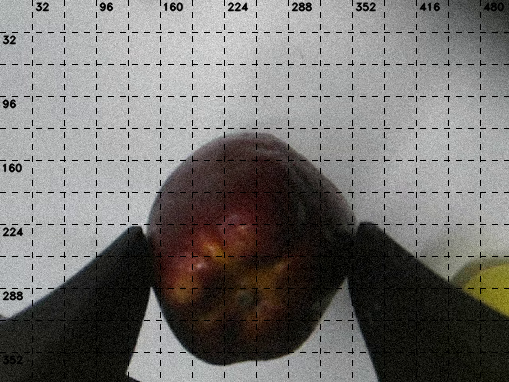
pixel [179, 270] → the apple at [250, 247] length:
0.7 in
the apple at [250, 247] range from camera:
3.7 in
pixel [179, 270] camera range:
3.8 in
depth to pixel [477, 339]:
2.6 in
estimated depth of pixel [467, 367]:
2.4 in
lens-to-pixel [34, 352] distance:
2.4 in
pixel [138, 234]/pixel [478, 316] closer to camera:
Pixel [478, 316]
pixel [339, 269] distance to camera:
4.4 in
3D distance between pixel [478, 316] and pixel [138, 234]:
3.3 in
